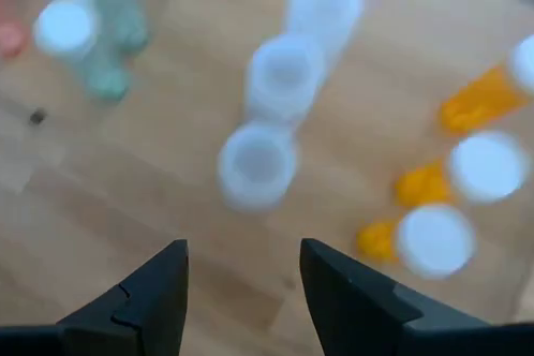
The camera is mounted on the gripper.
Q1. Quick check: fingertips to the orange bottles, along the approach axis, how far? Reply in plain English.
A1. 18 mm.

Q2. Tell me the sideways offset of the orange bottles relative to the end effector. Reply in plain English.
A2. 68 mm right.

